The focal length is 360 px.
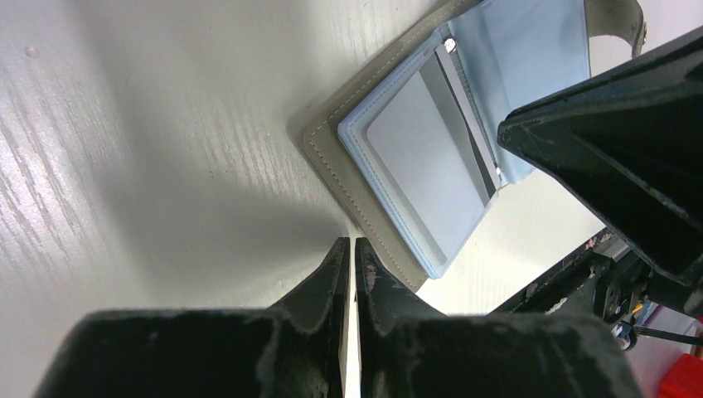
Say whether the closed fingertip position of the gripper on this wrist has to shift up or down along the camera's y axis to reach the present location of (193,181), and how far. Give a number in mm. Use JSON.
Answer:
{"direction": "up", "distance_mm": 25}

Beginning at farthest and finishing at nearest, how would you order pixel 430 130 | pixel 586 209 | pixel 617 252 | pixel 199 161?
pixel 617 252 > pixel 586 209 > pixel 430 130 > pixel 199 161

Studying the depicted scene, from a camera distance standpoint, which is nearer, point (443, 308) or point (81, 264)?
point (81, 264)

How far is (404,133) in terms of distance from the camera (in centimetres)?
14.1

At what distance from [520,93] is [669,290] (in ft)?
1.041

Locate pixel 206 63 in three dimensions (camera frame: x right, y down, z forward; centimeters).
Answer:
(-4.5, -4.1, 10.7)

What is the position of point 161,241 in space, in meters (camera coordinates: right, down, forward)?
(-0.062, 0.013, 0.113)

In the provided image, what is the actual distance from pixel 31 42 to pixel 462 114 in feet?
0.467

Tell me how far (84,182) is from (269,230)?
5.7cm

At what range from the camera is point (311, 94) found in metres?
0.128

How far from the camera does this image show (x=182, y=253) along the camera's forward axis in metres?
0.118

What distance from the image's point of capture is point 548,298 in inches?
11.10

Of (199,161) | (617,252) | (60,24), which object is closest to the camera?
(60,24)

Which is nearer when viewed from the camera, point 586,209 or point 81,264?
point 81,264

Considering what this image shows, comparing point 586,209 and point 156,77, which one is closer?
point 156,77

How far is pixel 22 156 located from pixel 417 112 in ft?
0.403

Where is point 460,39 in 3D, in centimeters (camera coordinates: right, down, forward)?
(4.2, -6.6, 14.5)

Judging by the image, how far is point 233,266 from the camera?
128 mm

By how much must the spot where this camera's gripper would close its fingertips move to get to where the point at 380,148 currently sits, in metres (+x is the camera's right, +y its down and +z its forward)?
(0.011, -0.038, -0.013)

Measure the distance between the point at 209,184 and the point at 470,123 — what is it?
11.2 centimetres

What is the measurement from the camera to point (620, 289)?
340 mm

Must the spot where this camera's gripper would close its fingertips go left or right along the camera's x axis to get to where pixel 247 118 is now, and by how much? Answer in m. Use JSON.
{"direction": "left", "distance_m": 0.034}

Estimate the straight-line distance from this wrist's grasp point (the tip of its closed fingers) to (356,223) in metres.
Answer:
0.009

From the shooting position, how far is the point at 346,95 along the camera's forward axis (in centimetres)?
13.4

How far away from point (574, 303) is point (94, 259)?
34.2cm

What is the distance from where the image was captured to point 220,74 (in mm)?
110

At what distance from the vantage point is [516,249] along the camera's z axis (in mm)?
234
